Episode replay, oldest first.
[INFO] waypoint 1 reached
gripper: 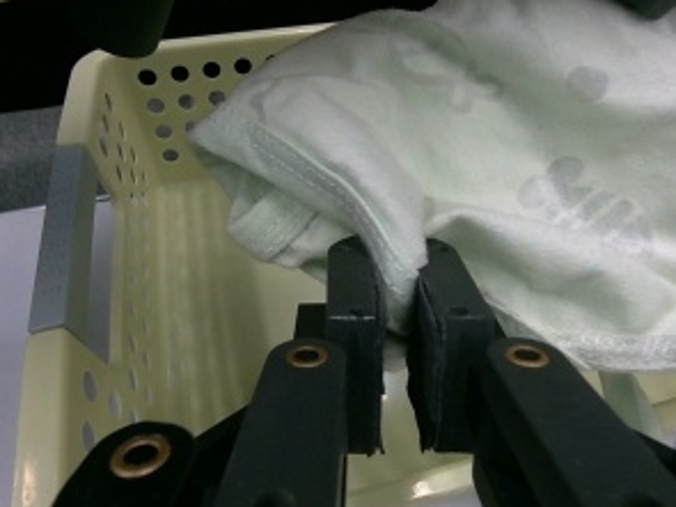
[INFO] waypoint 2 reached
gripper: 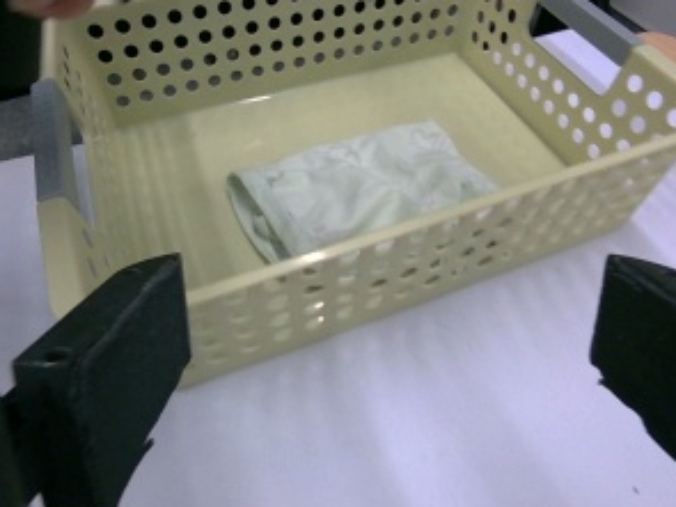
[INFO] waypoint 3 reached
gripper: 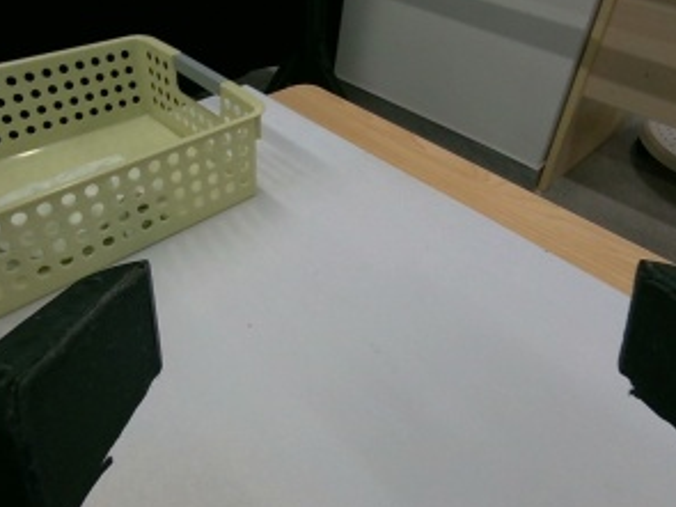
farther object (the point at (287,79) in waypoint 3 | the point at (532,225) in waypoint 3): the point at (287,79) in waypoint 3
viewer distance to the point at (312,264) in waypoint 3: 38.0 cm
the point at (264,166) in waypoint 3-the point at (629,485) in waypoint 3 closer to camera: the point at (629,485) in waypoint 3
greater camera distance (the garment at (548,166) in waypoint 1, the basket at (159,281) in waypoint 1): the basket
